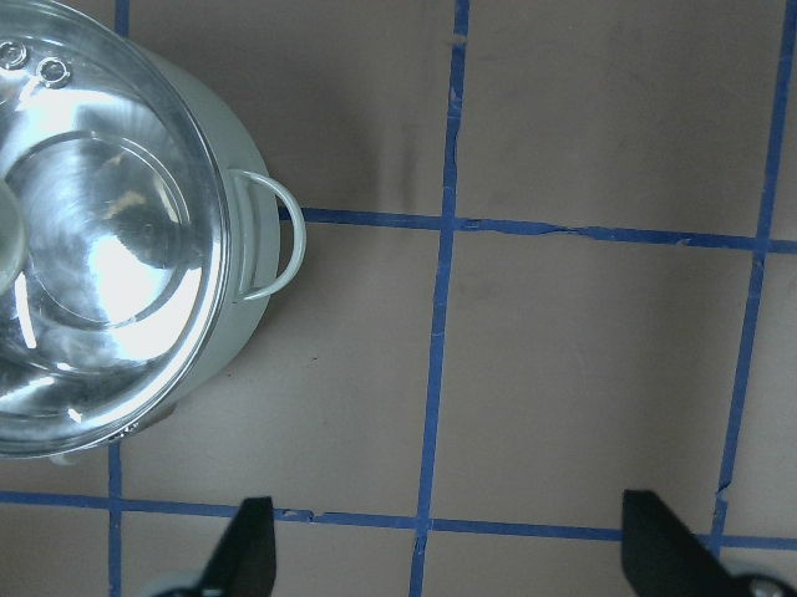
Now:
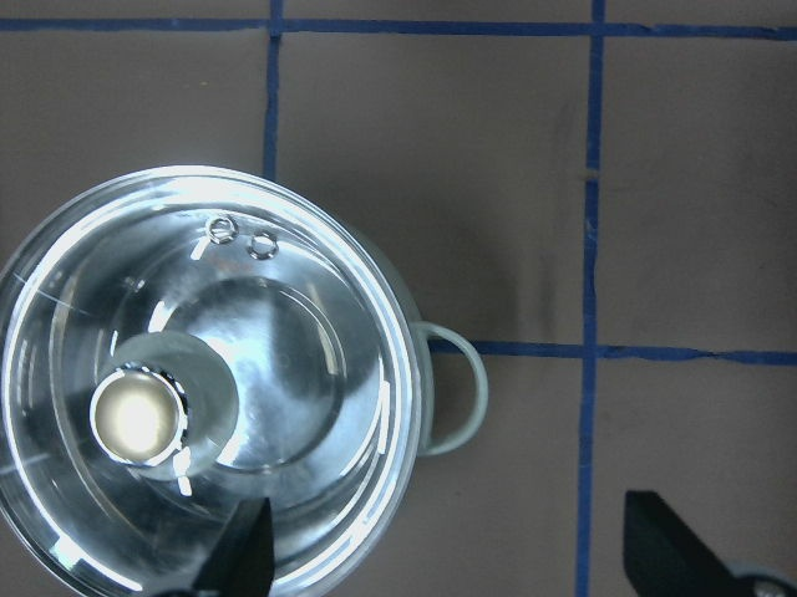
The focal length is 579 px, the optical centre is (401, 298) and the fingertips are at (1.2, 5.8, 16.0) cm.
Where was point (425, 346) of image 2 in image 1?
[246, 194]
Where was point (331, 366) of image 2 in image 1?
[174, 214]
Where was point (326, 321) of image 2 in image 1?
[162, 168]
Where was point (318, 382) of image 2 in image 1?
[159, 229]
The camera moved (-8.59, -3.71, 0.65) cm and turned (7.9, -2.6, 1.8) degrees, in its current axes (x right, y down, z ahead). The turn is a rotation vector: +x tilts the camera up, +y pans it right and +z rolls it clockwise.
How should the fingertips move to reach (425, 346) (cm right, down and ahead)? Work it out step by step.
Same point in image 1: (246, 194)
Lens distortion: small
Without the rotation = (246, 194) rotated by (-7.9, 2.6, -1.8) degrees = (274, 280)
Parallax in x = 274 − 425 = -151 px
Pixels from centre = 274 − 401 = -127 px
Depth = (focal length × move right − pixels from centre × move ahead) / parallax = (579 × (-8.59) − (-127) × 0.65) / (-151) = (-4973.61 − (-82.55)) / (-151) = -4891.06 / (-151) = 32.4 cm
Right of the camera = (x − centre x) × depth / focal length = (425 − 401) × 32.4 / 579 = 1.3 cm
Down from the camera = (y − centre y) × depth / focal length = (346 − 298) × 32.4 / 579 = 2.7 cm
From the fingertips = (right, down, depth) − fingertips = (1.3, 2.7, 32.4) − (1.2, 5.8, 16.0) = (0.1, -3.1, 16.4) cm
Between the fingers? no
